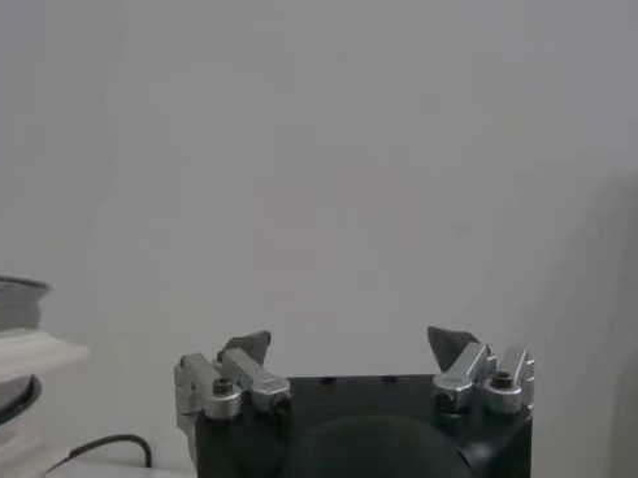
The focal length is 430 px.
Question: What's the camera's distance to the point at [255, 125]? Round it.
Answer: 52cm

Question: Quick one: depth of the point at [126, 259]? Round it.
Answer: 52cm

Question: In this image, is the point at [316, 112] over 40cm away from the camera? Reply YES or NO.
Answer: YES

